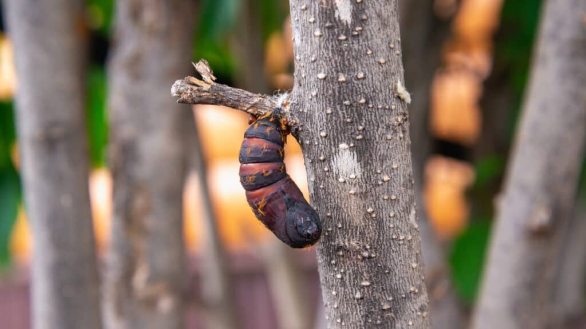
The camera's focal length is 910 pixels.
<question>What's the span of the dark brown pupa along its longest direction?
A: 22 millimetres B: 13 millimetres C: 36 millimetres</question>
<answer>C</answer>
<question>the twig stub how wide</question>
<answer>6 millimetres</answer>
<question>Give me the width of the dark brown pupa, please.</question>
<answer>13 millimetres</answer>
